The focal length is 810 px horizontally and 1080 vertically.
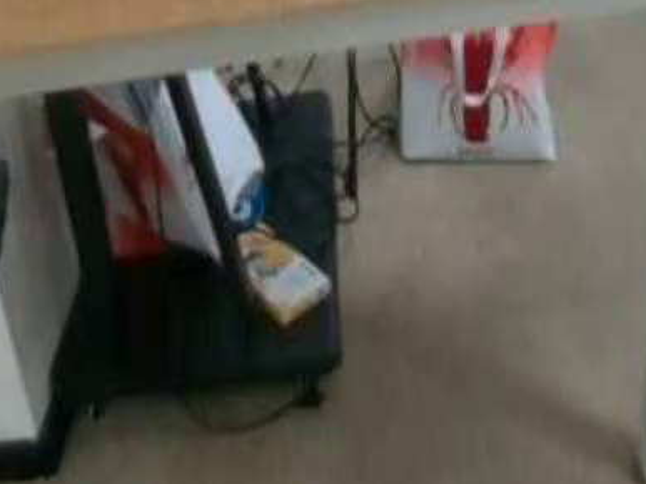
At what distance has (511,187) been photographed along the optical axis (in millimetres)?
1495

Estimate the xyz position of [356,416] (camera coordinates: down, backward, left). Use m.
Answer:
(0.178, -1.134, -0.044)

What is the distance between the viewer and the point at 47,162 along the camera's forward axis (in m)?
1.179

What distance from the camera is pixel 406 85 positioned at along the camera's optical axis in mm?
1527

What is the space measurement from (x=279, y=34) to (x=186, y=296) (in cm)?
108.4

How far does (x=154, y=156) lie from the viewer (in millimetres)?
1099

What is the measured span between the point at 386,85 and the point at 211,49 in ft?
5.504

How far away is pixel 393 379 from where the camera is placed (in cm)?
117.9

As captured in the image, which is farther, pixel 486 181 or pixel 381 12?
pixel 486 181

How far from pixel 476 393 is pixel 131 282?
0.534m

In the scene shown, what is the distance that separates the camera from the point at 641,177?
1.470 meters

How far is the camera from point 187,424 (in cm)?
115.3

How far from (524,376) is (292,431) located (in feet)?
1.075

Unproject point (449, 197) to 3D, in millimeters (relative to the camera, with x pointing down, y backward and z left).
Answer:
(-61, -1490, -229)

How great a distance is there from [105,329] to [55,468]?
0.156 m

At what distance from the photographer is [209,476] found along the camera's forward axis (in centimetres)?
108.6

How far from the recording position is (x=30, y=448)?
1.092 metres

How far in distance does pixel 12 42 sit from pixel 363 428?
0.986 meters

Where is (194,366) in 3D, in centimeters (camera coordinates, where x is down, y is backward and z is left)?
(12.8, -112.1, 17.8)
